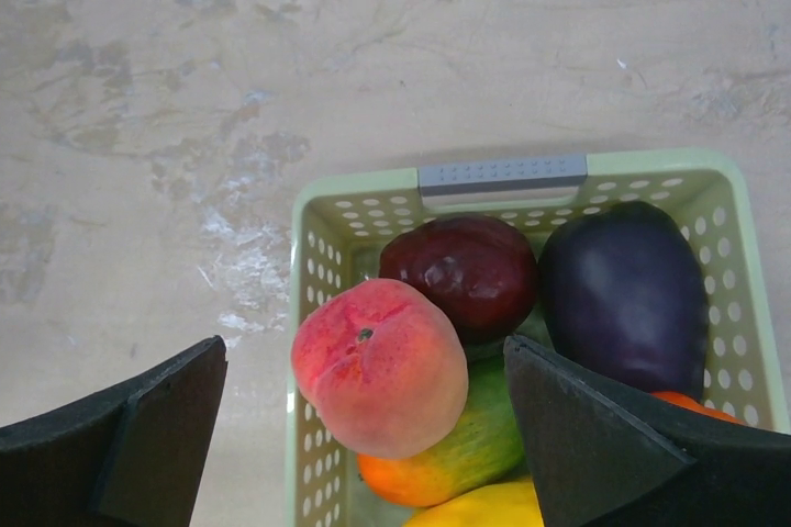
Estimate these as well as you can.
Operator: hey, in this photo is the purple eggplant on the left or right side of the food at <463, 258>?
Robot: right
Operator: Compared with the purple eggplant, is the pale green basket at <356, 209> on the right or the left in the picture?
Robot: left
